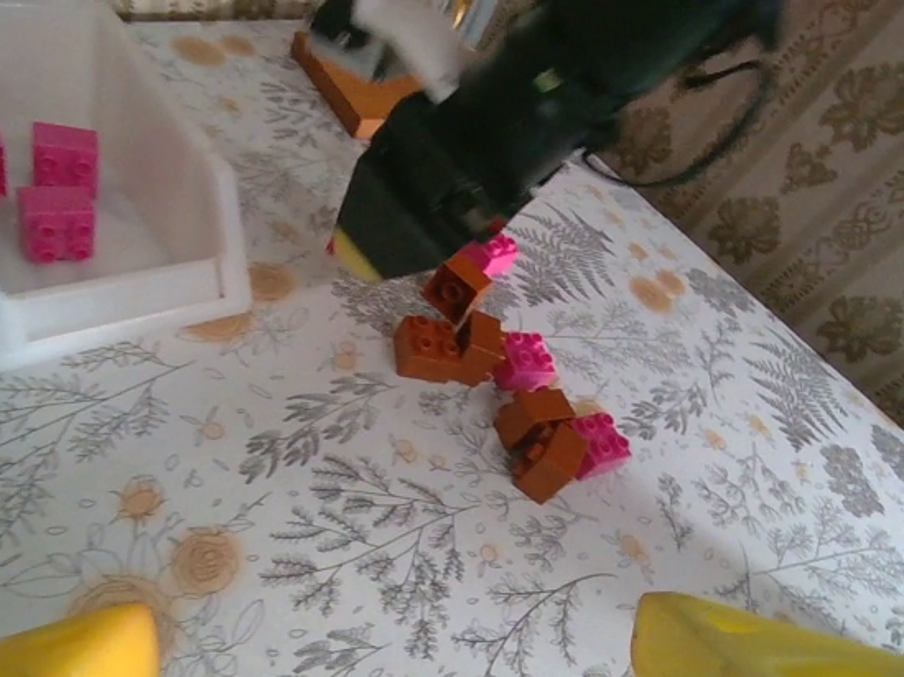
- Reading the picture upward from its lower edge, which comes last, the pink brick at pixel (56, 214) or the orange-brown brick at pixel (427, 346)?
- The pink brick.
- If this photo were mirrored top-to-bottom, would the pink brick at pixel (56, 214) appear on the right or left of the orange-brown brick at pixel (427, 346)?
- Left.
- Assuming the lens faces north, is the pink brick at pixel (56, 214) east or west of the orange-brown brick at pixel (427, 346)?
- West.
